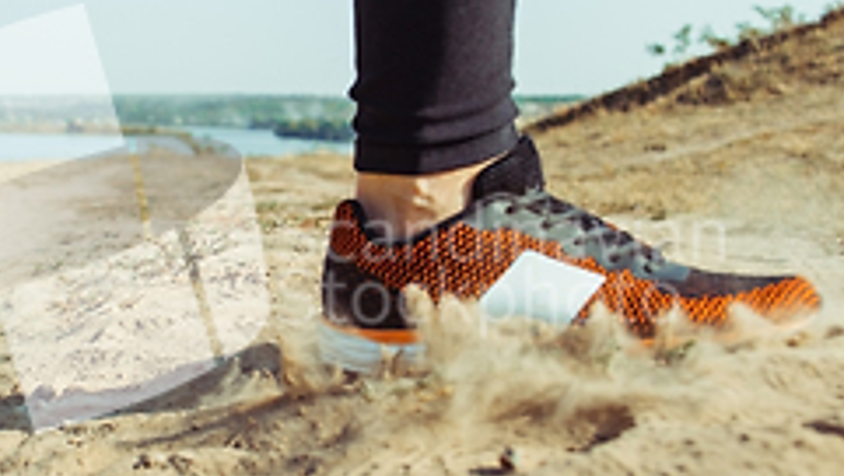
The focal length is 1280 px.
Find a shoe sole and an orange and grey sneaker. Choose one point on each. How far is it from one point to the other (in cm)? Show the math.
Shoe sole: at (414, 355), depth: about 73.7 cm
Orange and grey sneaker: at (520, 271), depth: about 73.9 cm
Difference across the image: about 7.8 cm
Depth difference = 73.9 - 73.7 = 0.2 cm
Distance = sqrt(difference across the image^2 + depth difference^2) = sqrt(7.8^2 + 0.2^2) = 7.8 cm
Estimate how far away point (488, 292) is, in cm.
73.5
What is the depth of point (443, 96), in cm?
70.6
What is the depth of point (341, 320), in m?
0.77
